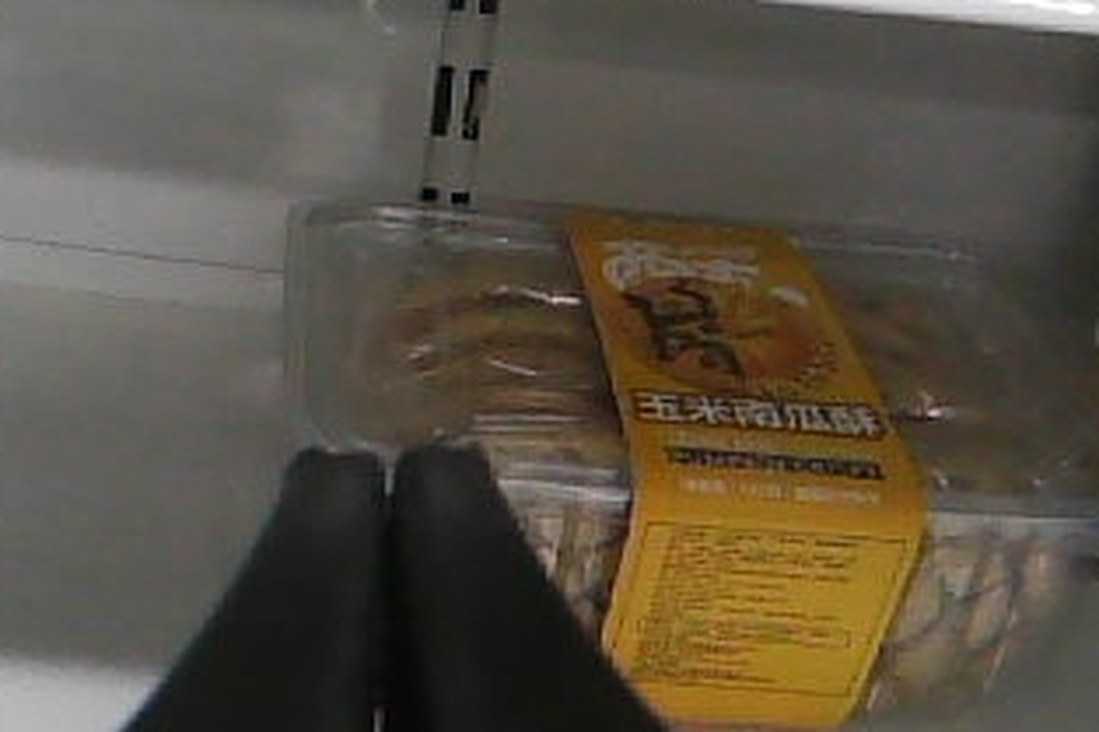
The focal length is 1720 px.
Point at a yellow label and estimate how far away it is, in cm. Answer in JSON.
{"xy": [782, 495], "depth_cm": 42.4}
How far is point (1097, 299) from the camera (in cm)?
61.6
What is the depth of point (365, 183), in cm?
63.7
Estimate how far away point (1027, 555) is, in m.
0.44
